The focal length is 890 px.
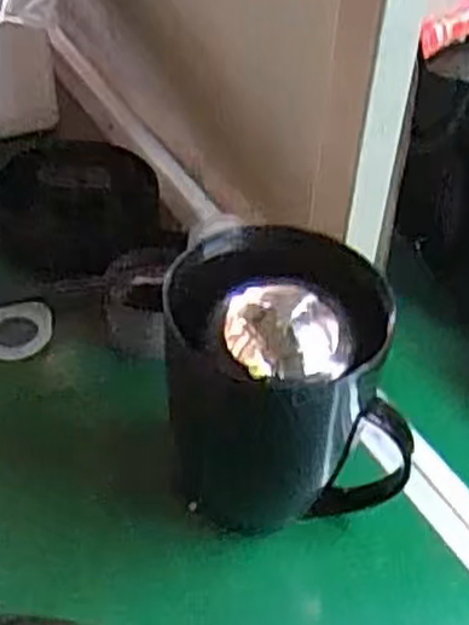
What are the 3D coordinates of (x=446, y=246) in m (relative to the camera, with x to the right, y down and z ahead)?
(0.187, -0.058, 0.778)

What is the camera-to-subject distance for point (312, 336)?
518 millimetres

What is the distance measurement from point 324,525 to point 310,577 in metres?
0.038

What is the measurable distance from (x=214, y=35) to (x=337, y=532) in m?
0.509

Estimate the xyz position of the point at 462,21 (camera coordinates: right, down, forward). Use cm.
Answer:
(12.9, -16.4, 50.6)

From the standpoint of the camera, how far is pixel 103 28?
0.960 metres

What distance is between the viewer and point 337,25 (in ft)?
2.469

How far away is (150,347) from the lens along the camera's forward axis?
2.327ft

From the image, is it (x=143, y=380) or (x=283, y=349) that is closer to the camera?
(x=283, y=349)

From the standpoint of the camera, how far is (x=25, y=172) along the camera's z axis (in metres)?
0.848

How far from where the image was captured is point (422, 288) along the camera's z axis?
79.5cm

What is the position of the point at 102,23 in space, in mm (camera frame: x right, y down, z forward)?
(-136, -298, 953)

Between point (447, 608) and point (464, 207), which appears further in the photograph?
point (464, 207)

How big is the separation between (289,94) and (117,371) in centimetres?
36.1

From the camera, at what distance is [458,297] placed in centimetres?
76.7

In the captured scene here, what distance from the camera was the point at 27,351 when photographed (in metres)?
0.723

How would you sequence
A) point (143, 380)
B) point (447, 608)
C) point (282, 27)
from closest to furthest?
point (447, 608) < point (143, 380) < point (282, 27)

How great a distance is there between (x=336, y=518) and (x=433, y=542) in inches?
2.68

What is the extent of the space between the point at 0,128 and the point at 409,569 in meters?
0.631

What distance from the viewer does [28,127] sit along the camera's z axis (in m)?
0.944

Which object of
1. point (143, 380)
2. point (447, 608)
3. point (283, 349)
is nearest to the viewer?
point (283, 349)

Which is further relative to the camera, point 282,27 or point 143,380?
point 282,27

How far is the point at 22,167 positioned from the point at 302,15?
0.296 m
